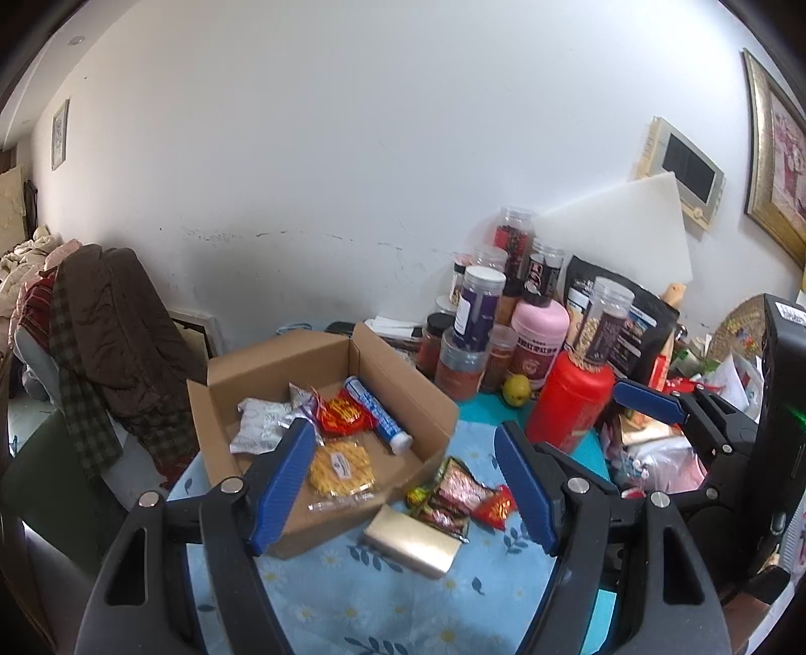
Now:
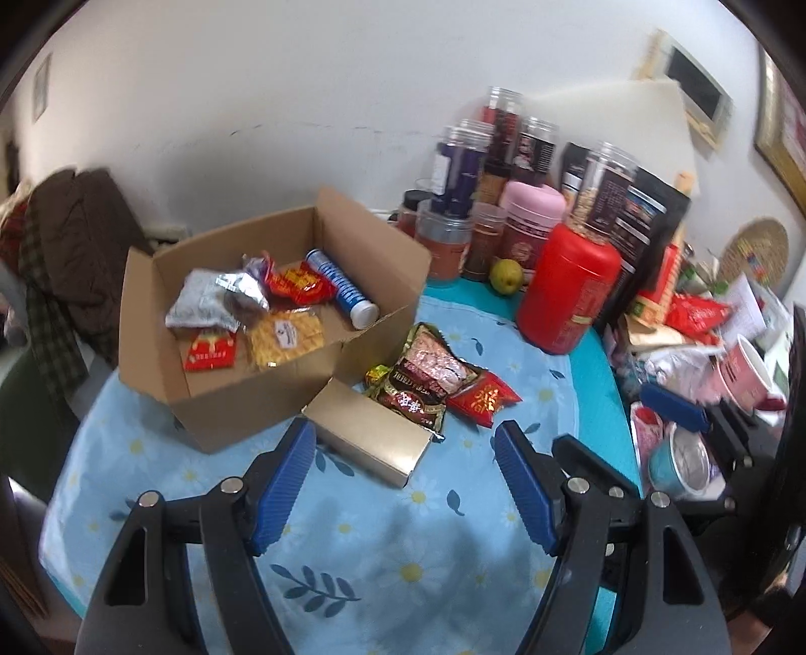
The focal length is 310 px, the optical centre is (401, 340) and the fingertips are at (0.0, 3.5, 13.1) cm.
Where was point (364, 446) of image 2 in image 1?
[410, 551]
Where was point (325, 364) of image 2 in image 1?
[380, 498]
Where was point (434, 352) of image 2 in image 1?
[461, 481]
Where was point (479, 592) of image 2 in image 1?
[496, 647]
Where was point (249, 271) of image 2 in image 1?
[302, 408]
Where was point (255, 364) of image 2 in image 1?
[318, 491]
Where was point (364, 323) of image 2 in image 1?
[402, 452]
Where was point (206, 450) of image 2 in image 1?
[282, 557]
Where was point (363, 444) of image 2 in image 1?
[409, 550]
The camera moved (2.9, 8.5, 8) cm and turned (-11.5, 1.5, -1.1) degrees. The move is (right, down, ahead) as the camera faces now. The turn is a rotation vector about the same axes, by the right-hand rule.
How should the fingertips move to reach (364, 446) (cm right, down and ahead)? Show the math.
Same point in image 1: (410, 551)
Lens distortion: too large to triangulate
Estimated depth ≈ 22.2 cm
Right of the camera ≈ -2.8 cm
Down from the camera ≈ 8.0 cm
From the fingertips = (right, down, depth) − fingertips = (-2.8, 8.0, 22.2) − (0.0, 3.5, 13.1) = (-2.8, 4.5, 9.1) cm
Would closing now pinch that exact spot? no
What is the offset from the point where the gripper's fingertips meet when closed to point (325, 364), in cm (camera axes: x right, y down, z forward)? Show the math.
Same point in image 1: (380, 498)
Lens distortion: too large to triangulate
Estimated depth ≈ 24.0 cm
Right of the camera ≈ -6.1 cm
Down from the camera ≈ 1.9 cm
From the fingertips = (right, down, depth) − fingertips = (-6.1, 1.9, 24.0) − (0.0, 3.5, 13.1) = (-6.1, -1.6, 10.9) cm
Would closing now pinch that exact spot? no
